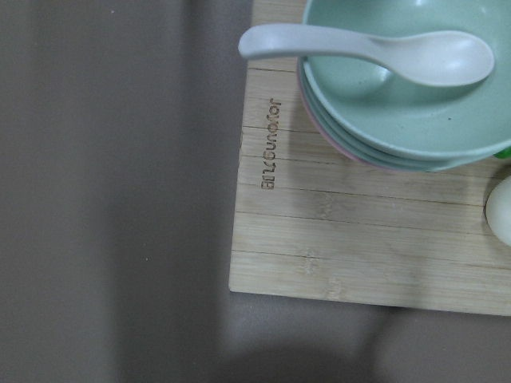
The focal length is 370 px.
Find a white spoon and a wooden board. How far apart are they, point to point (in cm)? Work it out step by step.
White spoon: pixel (444, 57), depth ≈ 21.6 cm
Wooden board: pixel (341, 229), depth ≈ 28.9 cm
Gap across the image ≈ 11.7 cm
Depth gap = 28.9 − 21.6 = 7.3 cm
Distance = √(gap across the image² + depth gap²) = √(11.7² + 7.3²) = 13.8 cm
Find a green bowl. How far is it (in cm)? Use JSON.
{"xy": [409, 120], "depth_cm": 22.4}
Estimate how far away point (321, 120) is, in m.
0.211
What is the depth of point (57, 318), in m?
0.310
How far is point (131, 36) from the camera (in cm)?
29.8
